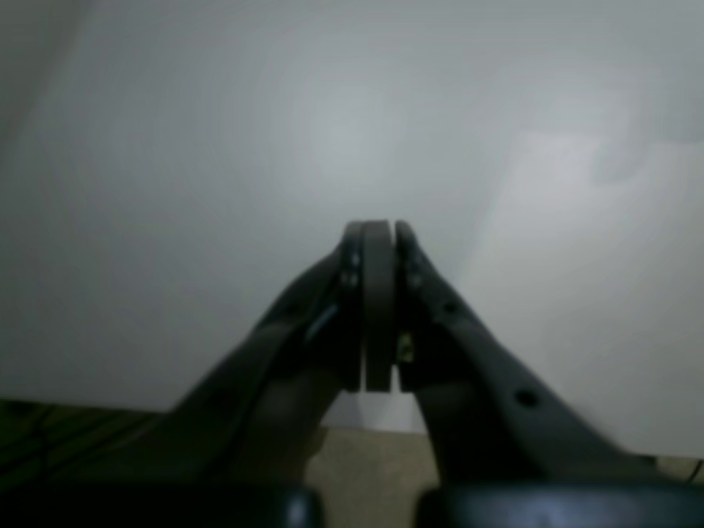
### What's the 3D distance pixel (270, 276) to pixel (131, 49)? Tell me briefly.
A string stretched from pixel (270, 276) to pixel (131, 49) would measure 15.0 cm.

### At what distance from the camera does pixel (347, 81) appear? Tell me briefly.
From where the picture was taken, pixel (347, 81) is about 20.0 cm away.

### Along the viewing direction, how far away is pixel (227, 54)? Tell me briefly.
In this image, the depth of pixel (227, 54) is roughly 21.6 cm.

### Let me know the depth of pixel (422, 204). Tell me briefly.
The distance from the camera to pixel (422, 204) is 18.9 cm.

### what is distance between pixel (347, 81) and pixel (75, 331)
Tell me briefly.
The Euclidean distance from pixel (347, 81) to pixel (75, 331) measures 19.7 cm.

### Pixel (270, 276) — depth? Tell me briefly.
Pixel (270, 276) sits 20.5 cm from the camera.

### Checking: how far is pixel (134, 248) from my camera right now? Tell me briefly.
The z-distance from the camera to pixel (134, 248) is 22.1 cm.

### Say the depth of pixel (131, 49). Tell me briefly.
Pixel (131, 49) sits 22.7 cm from the camera.

